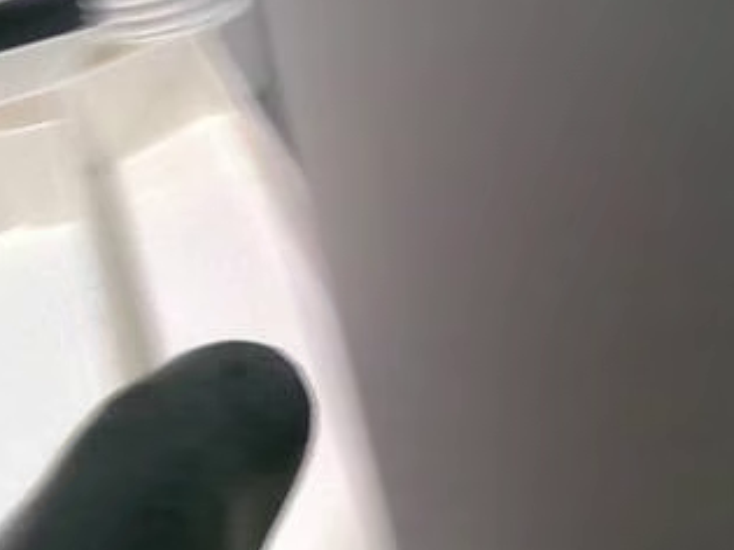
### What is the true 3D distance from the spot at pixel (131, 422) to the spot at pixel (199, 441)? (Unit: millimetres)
That's roughly 6 millimetres.

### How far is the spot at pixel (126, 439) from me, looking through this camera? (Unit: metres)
About 0.076 metres.

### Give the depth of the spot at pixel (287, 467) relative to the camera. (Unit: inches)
I'd estimate 3.2 inches.

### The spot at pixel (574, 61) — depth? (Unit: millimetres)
Somewhere near 39 millimetres.

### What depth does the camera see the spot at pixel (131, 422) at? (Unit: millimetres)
Around 77 millimetres.

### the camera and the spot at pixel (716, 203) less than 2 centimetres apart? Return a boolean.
false

